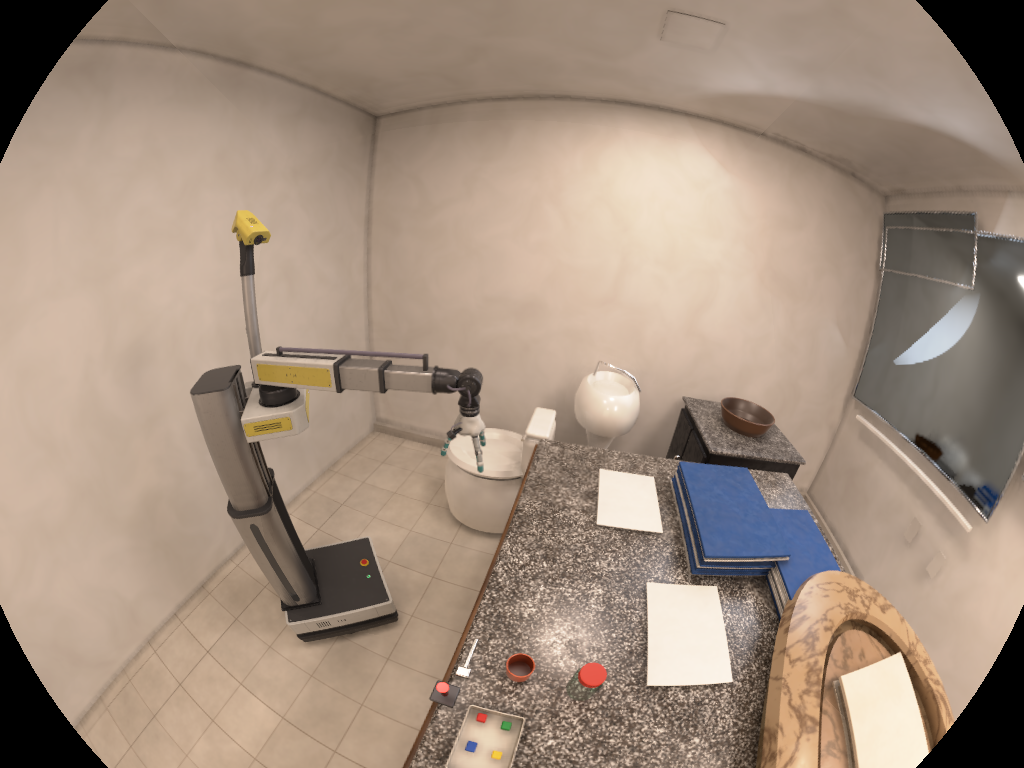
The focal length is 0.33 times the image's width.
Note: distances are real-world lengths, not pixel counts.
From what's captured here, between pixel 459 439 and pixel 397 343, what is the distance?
3.879ft

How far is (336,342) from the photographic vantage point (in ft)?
8.057

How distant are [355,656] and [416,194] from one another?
3093 millimetres

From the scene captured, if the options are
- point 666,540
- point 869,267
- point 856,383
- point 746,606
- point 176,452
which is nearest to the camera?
point 746,606

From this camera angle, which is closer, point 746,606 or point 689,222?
point 746,606

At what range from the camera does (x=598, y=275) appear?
88.01 inches

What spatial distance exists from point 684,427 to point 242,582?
123.25 inches

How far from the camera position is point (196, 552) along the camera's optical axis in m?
1.194

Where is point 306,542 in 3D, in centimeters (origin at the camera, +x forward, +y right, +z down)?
(177.8, -137.2, 105.8)

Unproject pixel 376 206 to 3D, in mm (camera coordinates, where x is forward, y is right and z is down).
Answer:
(2415, -1148, -1504)

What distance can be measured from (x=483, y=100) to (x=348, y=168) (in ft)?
3.840

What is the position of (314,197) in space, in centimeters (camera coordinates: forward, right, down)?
(182.6, -139.0, -131.3)

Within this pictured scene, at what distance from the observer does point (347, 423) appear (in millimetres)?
2753

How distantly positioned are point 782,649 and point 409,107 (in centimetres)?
366.5

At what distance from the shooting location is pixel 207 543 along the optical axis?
129.1cm

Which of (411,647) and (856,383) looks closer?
(411,647)

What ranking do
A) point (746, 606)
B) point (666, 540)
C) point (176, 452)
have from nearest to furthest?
point (746, 606), point (666, 540), point (176, 452)

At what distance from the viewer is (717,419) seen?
6.491ft

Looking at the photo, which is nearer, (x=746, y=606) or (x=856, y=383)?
(x=746, y=606)

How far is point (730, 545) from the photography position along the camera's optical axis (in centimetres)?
85.4

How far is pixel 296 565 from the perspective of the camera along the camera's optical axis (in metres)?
1.099

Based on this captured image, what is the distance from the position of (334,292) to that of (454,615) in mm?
2387

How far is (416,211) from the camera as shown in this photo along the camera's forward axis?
2.362 meters
